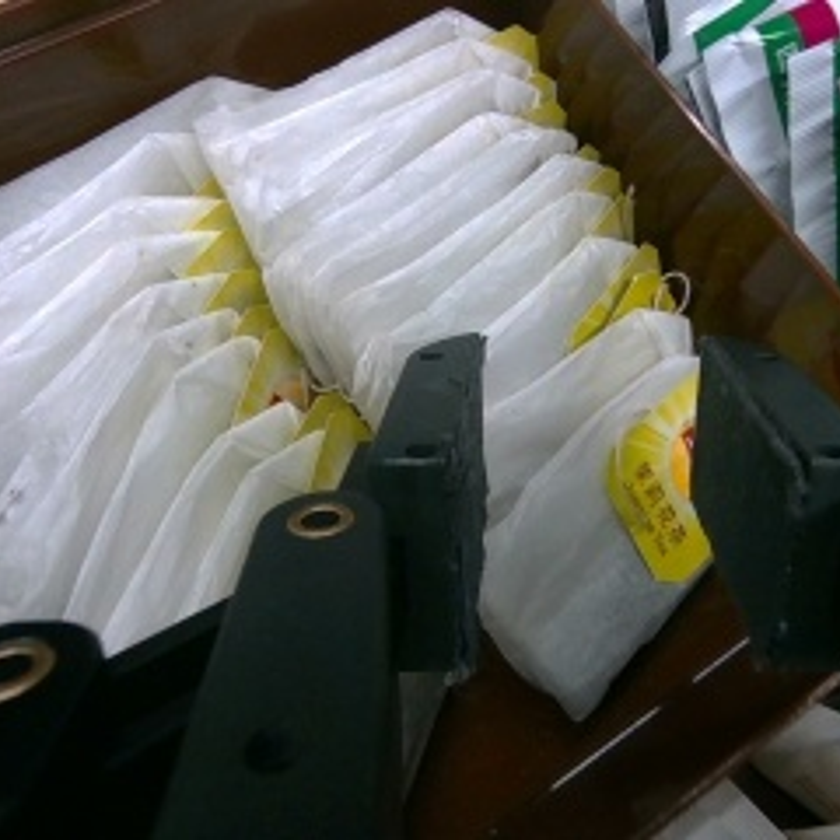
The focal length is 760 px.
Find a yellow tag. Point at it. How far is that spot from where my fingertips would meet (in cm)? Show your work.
Where the fingertips would meet: pixel (608, 463), depth ≈ 11.2 cm
Yellow tag: pixel (649, 467), depth ≈ 12.0 cm
Ahead = object depth - fingertip depth = 12.0 - 11.2 = 0.8 cm
Right of the fingertips ≈ 0.7 cm
Down from the fingertips ≈ 0.1 cm
Total distance = sqrt(ahead^2 + right^2 + down^2) = sqrt(0.8^2 + 0.7^2 + 0.1^2) = 1.1 cm
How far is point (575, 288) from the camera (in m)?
0.120
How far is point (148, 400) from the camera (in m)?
0.105
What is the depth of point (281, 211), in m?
0.114
